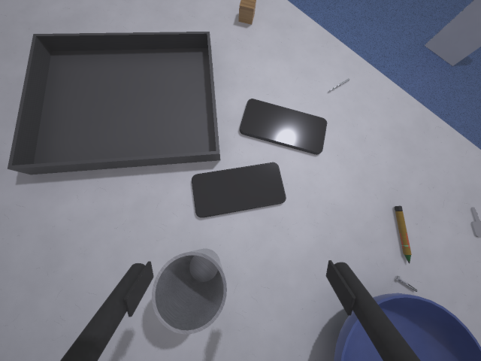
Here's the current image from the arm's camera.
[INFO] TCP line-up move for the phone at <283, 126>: 8.0 cm right / 7.2 cm up
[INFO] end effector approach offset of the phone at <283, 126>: 25.8 cm
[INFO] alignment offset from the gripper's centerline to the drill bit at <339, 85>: 20.1 cm right / 15.0 cm up
